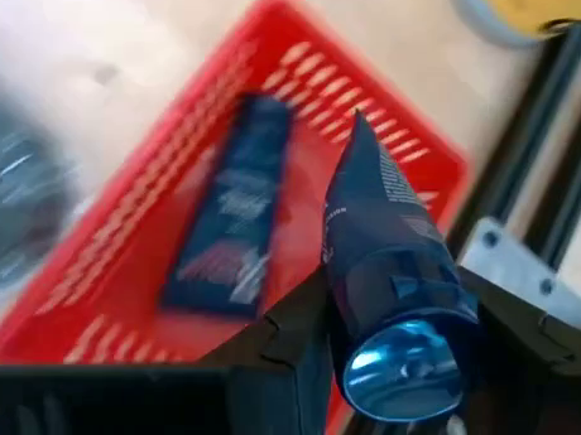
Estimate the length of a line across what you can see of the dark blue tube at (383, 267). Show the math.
True span ≈ 2.7 cm
Edges: (325, 274), (452, 261)
Span in the image = √((452 − 325)² + (274 − 261)²) = 128 px
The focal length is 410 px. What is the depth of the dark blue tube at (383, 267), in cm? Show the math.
Distance = focal length × true span / span in the image = 410 × 2.7 / 128 = 8.6 cm
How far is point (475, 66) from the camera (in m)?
0.272
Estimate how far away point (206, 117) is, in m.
0.183
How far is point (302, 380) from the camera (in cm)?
6.3
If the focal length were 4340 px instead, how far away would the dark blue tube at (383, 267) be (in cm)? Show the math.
Distance = focal length × true span / span in the image = 4340 × 2.7 / 128 = 91.5 cm
